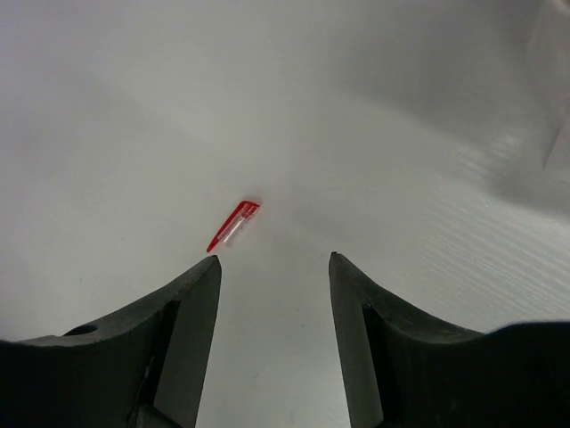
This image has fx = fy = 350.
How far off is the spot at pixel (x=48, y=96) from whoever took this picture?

About 301 mm.

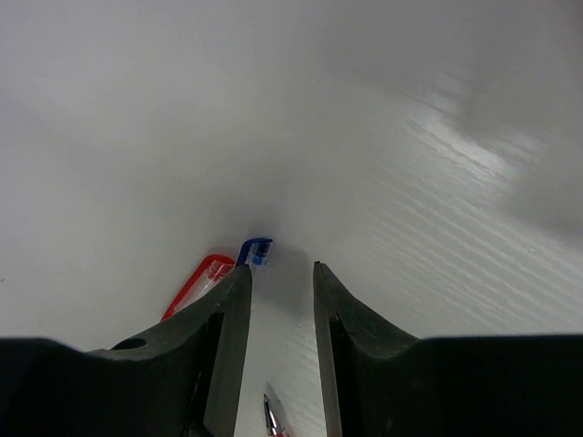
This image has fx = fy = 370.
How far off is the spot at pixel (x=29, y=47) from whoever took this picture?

About 174 mm.

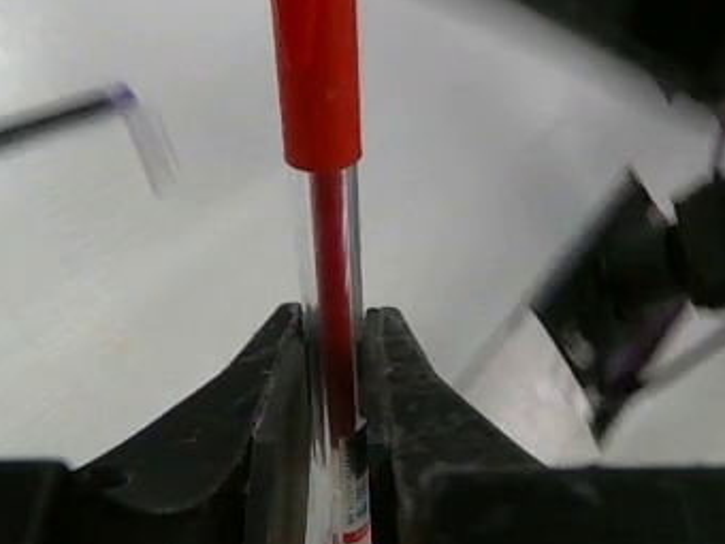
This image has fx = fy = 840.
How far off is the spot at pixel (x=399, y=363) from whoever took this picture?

About 112 mm.

